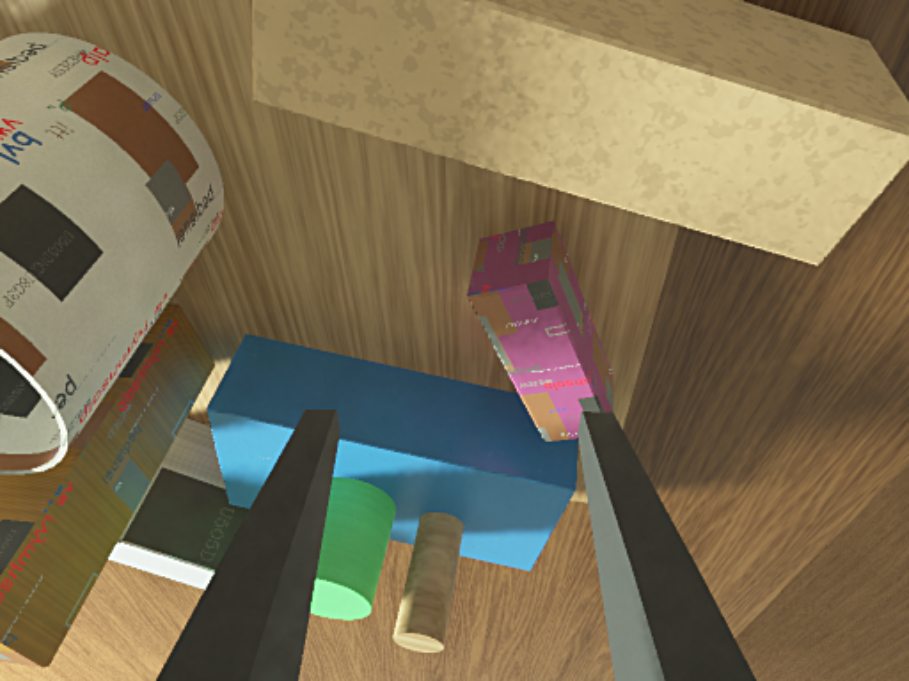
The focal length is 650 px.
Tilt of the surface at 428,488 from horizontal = 0 degrees
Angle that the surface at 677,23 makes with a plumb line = 0 degrees
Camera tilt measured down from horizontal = 43 degrees
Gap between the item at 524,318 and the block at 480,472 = 1 cm
